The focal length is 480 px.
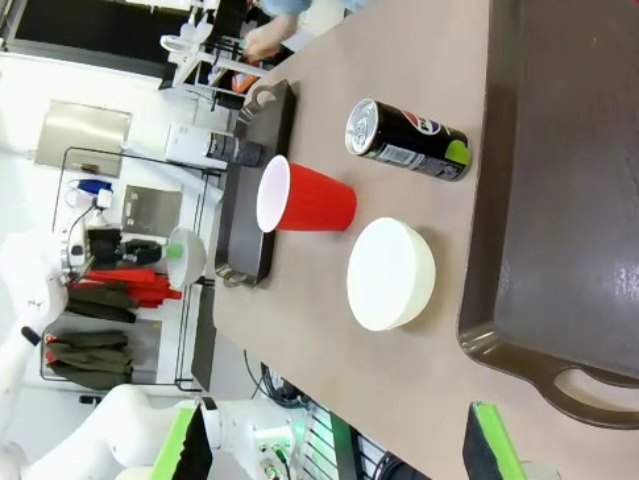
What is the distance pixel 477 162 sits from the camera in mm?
435

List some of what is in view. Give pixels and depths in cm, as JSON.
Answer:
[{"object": "red cup", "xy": [308, 199], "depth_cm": 57.0}]

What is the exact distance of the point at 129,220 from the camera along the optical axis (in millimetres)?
3785

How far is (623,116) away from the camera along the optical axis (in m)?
0.30

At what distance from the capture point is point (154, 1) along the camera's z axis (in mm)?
2289

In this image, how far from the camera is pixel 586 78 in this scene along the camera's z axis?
12.93 inches

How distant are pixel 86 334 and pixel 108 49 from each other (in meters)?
2.40

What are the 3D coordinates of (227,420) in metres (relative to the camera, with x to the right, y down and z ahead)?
(-0.192, 0.366, 0.922)

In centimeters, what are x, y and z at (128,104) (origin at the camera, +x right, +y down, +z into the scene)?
(-159.8, -115.5, 371.1)

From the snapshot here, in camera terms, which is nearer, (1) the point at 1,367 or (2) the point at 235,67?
(1) the point at 1,367

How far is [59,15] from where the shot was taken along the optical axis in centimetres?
336.6

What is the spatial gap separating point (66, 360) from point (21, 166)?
1614mm

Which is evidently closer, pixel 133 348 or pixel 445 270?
pixel 445 270

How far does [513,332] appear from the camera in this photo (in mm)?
367

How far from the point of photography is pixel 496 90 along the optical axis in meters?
0.40

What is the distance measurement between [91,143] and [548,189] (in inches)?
154.30

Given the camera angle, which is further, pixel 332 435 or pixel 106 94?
pixel 106 94

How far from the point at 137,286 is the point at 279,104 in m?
3.25
